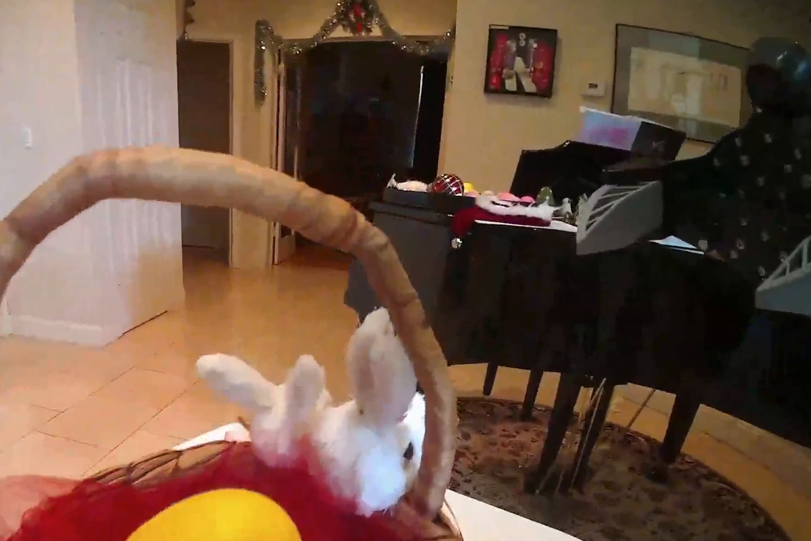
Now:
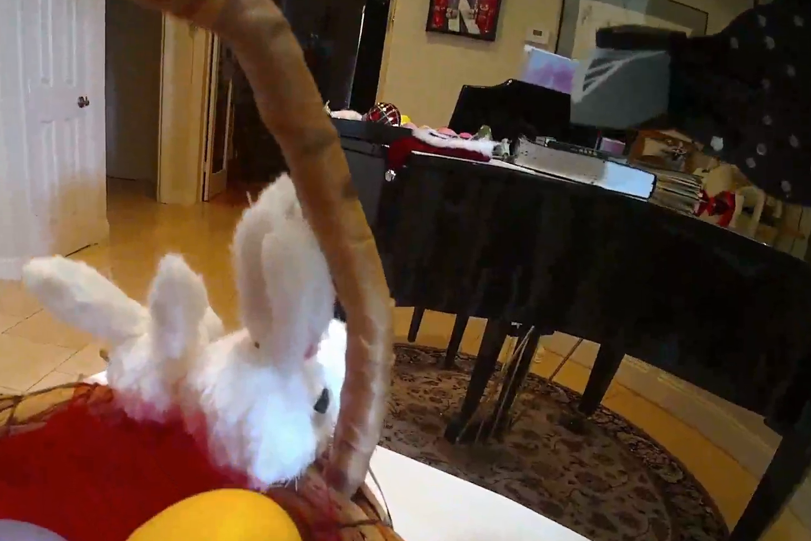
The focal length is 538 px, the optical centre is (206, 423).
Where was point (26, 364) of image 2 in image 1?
[116, 423]
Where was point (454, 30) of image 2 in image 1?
[511, 89]
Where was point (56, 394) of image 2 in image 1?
[207, 448]
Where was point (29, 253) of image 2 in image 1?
[113, 322]
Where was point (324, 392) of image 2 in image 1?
[409, 444]
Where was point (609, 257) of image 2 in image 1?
[670, 309]
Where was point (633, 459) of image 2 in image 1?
[715, 505]
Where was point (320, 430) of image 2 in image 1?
[408, 472]
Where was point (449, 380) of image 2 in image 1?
[527, 433]
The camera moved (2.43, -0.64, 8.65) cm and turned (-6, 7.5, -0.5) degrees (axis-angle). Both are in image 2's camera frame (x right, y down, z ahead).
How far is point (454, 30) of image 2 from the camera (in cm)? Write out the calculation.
In image 1: (511, 89)
Lens distortion: too large to triangulate
Estimated depth: about 227.2 cm
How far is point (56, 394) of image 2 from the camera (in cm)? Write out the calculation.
In image 1: (207, 448)
Lens distortion: small
With the camera's turn undone = (207, 448) rotated by (6, -7.5, 0.5) degrees = (136, 391)
Shift in x = 136 - 56 = 80 px
Pixels from centre = 136 - 206 = -70 px
Depth = (focal length * move right - pixels from centre * move ahead) / shift = (538 * 2.43 - (-70) * 8.65) / 80 = (1307.34 - (-605.5)) / 80 = 1912.84 / 80 = 23.9 cm
